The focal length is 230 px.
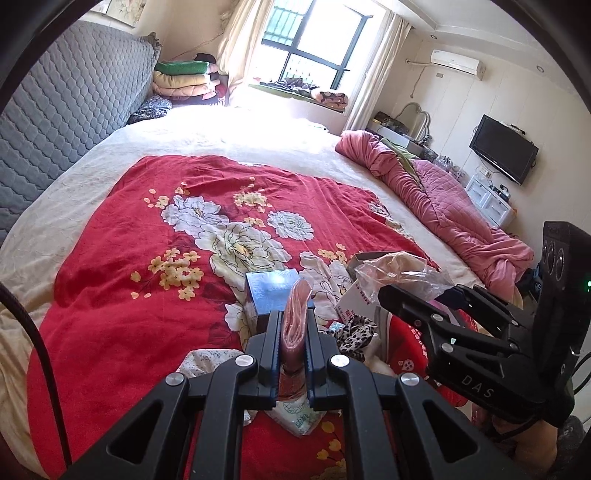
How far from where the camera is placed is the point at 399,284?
14.4 centimetres

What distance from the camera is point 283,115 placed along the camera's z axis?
2.54 meters

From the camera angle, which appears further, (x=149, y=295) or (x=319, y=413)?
(x=149, y=295)

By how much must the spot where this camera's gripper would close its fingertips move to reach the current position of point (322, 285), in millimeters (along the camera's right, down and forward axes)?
(51, 13, 261)

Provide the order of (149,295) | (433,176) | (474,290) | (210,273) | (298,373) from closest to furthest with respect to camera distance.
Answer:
1. (298,373)
2. (474,290)
3. (149,295)
4. (210,273)
5. (433,176)

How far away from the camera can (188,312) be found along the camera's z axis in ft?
0.92

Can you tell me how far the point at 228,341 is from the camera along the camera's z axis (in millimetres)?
273

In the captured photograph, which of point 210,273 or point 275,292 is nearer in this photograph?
point 275,292

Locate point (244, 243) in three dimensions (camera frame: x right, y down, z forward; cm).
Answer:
(-9.1, -2.8, 41.9)

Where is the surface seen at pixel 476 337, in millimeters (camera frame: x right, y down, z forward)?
(105, 45, 92)

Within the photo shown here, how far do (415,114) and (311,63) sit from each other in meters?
1.82

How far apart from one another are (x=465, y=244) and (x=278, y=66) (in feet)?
11.49

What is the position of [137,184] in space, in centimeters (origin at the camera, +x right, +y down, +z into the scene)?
(-36.4, -17.3, 42.1)

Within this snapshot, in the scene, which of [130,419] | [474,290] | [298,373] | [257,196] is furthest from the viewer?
[257,196]

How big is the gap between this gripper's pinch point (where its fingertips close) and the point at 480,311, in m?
0.15

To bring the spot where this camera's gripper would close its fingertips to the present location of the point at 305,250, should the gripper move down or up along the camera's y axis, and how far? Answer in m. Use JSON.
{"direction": "up", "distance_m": 0.050}

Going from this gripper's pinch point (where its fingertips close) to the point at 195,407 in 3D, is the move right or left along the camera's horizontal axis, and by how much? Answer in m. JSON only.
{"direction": "left", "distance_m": 0.032}

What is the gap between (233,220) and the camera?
46.6cm

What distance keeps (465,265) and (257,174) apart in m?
0.84

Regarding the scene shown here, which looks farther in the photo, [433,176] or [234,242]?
[433,176]

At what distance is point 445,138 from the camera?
6.998ft

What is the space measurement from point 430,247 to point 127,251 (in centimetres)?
85.7

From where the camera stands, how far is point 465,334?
0.10 m

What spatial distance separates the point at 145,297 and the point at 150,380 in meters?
0.12

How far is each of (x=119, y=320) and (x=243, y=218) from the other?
329 mm

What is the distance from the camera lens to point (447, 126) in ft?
6.75

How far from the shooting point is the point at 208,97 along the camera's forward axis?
1383mm
